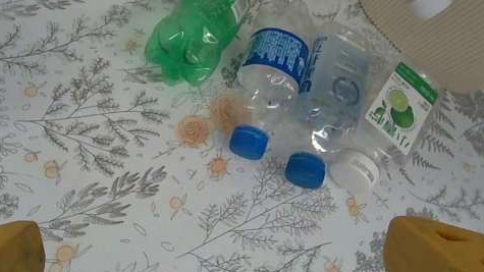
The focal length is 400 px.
1. If this photo were mirrored top-to-bottom, would the green plastic bottle at (187, 41) appear on the left or right of the blue-capped bottle at (272, 69)?
left
2. Scanning the image like a line of English text, which would you come to first, the green plastic bottle at (187, 41) or the blue-capped bottle at (272, 69)?
the green plastic bottle
